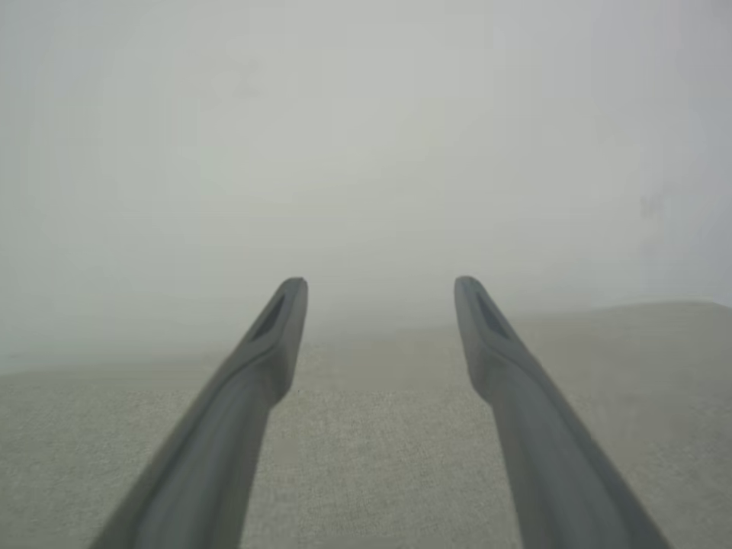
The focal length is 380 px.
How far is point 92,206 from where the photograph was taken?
480 millimetres

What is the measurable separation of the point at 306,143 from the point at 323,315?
0.258m

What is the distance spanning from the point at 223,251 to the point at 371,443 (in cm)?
36.0

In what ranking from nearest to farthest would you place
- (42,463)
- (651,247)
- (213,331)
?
(42,463) → (213,331) → (651,247)

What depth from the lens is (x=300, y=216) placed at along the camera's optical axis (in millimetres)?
533

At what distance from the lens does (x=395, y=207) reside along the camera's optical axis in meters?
0.554

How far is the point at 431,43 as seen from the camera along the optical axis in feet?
1.570

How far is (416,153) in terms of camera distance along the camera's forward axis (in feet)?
1.738

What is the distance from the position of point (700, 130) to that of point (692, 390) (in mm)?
570

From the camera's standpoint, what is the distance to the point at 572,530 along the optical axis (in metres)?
0.049

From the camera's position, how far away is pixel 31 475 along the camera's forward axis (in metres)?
0.255

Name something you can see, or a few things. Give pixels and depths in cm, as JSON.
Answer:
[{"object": "white wall", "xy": [365, 152], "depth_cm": 51.6}]

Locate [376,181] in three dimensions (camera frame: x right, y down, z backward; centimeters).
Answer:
(1.6, -13.5, -53.4)

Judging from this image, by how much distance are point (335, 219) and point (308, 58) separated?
209mm

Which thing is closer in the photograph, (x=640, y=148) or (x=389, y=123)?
(x=389, y=123)

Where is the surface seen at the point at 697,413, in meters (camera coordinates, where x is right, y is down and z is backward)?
(0.283, 0.120, -0.294)

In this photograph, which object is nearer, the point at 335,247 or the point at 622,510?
the point at 622,510

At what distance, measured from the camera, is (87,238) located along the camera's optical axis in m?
0.494
